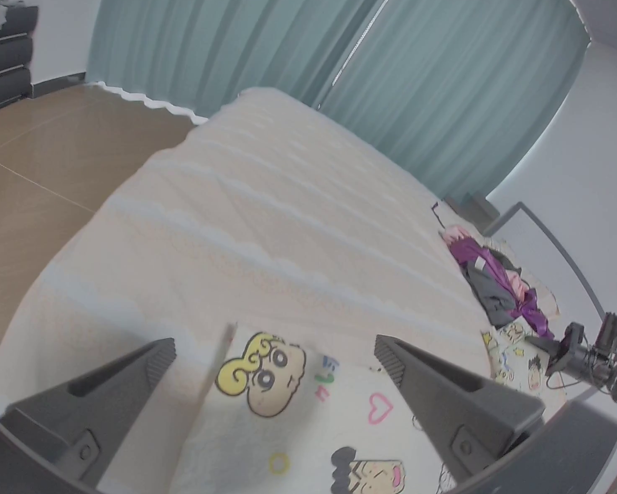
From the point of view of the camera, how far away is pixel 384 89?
1.103 metres

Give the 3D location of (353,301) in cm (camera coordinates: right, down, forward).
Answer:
(3.9, 4.5, 18.0)

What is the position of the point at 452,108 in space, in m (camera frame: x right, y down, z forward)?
(1.014, -0.901, 1.174)

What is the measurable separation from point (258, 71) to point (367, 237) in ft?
4.221

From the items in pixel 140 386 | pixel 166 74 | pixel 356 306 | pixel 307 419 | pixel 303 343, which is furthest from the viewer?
pixel 166 74

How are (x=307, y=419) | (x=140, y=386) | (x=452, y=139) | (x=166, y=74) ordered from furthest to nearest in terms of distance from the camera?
(x=452, y=139) > (x=166, y=74) > (x=307, y=419) > (x=140, y=386)

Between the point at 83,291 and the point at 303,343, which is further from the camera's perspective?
the point at 303,343

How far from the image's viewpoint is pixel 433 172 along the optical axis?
5.031 feet

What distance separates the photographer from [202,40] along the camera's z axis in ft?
2.695

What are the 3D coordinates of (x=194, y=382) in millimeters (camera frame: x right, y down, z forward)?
(-49, 63, 80)

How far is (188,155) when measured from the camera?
19.6 centimetres

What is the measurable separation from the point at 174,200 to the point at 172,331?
0.104 metres

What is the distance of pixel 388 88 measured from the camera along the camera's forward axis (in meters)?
1.096

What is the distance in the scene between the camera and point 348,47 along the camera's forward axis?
0.919m

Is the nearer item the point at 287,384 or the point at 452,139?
the point at 287,384

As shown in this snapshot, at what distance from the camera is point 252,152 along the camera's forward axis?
266 millimetres

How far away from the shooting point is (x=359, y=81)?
3.485 ft

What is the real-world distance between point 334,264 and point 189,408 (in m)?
0.157

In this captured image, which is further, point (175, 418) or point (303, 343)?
point (303, 343)

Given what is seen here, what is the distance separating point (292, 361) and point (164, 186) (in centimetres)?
16.2

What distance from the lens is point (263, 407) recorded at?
3.44 inches

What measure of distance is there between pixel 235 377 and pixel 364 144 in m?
1.036

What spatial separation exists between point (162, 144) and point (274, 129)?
82.4 centimetres
